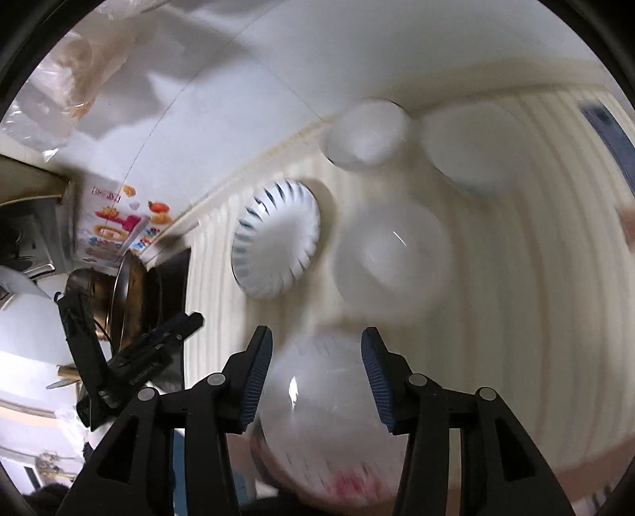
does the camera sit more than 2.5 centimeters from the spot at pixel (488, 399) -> Yep
